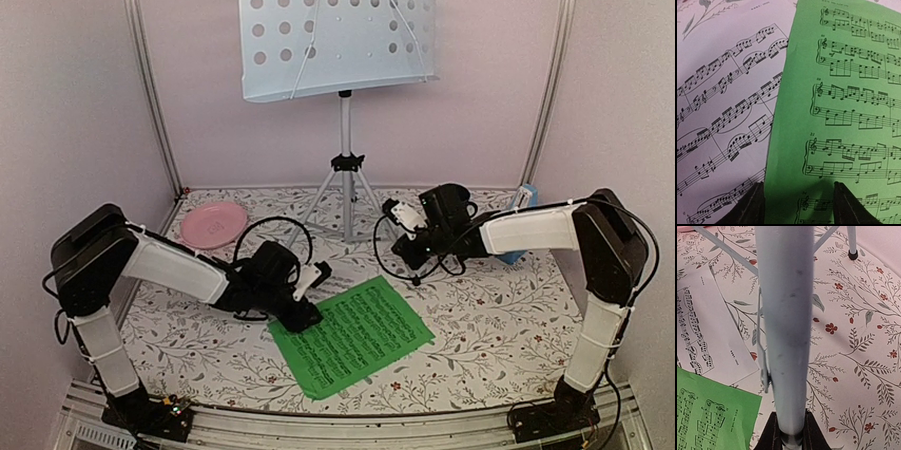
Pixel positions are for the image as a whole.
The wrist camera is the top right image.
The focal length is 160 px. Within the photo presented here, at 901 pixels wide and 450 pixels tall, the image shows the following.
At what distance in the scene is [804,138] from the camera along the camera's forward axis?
0.104m

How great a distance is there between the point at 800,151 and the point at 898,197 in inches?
3.53

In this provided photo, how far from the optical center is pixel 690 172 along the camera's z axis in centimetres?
10.0

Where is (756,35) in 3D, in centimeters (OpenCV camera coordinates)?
(-2.9, -6.5, 12.3)

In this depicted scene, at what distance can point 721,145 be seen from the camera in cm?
10.4

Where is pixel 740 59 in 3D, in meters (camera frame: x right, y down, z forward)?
(-0.039, -0.041, 0.118)

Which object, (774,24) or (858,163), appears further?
(774,24)

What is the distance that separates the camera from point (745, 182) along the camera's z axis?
99 mm

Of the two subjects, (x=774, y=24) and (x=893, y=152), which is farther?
(x=774, y=24)

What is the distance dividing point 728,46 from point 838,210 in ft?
0.477

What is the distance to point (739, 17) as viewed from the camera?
0.422 ft

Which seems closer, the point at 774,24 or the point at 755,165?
the point at 755,165

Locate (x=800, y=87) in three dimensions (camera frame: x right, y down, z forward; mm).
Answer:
(8, -17, 112)

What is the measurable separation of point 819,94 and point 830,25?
0.223 ft

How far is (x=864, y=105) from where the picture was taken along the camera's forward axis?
0.358ft

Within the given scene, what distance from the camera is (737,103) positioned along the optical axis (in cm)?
11.0

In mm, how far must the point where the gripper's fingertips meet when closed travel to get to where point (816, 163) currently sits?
21

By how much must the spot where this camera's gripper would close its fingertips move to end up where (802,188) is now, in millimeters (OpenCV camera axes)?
(3, 0, 4)

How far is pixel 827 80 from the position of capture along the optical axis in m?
0.113

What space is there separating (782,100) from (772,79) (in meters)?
0.018

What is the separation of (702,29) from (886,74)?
175mm

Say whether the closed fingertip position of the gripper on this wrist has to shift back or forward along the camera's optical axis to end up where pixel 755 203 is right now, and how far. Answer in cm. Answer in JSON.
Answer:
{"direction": "back", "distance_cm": 2.1}

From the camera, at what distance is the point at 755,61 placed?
0.385ft

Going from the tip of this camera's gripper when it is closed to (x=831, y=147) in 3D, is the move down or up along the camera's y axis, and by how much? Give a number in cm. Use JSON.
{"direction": "up", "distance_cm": 2.6}
